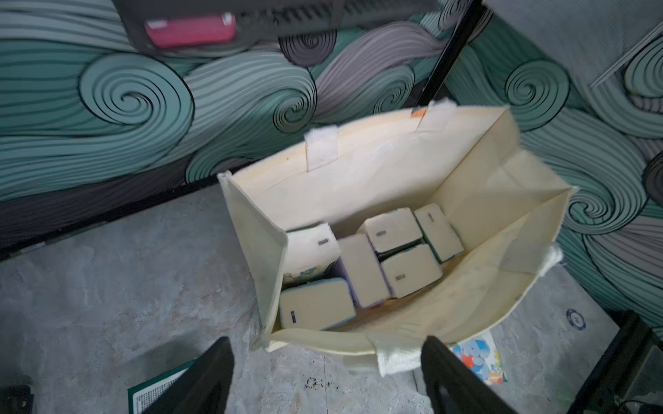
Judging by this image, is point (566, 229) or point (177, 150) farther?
point (566, 229)

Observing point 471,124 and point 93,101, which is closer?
point 471,124

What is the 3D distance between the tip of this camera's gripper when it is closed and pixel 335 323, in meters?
0.256

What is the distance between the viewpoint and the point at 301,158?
0.226 metres

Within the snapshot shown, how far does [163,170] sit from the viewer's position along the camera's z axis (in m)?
0.478

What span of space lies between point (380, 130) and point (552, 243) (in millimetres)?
198

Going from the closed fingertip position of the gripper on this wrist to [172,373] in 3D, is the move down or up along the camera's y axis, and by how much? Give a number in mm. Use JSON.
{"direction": "down", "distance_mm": 161}

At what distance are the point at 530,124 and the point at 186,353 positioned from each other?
0.887 meters

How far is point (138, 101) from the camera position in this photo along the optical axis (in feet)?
1.187

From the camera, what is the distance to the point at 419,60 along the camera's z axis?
2.123ft

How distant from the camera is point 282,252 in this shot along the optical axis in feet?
0.559

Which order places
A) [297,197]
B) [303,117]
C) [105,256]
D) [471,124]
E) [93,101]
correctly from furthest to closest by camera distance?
[303,117] > [105,256] > [93,101] > [471,124] > [297,197]

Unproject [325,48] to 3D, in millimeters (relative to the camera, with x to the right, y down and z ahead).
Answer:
(-3, -307, 465)

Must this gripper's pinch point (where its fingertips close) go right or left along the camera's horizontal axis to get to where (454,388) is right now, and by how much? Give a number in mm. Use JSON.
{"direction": "right", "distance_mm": 39}

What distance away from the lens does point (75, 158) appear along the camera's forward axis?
37.2 centimetres

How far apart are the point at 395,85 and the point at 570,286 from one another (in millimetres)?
655

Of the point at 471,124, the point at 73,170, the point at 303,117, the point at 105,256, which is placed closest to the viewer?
the point at 471,124

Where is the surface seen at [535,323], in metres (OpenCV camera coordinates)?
(0.453, 0.227, 0.502)

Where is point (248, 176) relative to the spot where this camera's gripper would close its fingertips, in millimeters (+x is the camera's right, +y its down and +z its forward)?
(-70, -79, 111)

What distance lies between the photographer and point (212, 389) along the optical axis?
76 mm

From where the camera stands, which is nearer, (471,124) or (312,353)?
(471,124)

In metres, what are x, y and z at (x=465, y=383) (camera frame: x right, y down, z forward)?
(0.041, 0.047, 0.068)

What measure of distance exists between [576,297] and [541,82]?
1.578 ft

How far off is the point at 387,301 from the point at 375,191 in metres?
0.158

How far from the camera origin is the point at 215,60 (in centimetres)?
37.7

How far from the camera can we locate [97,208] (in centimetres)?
45.7

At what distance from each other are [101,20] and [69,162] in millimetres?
221
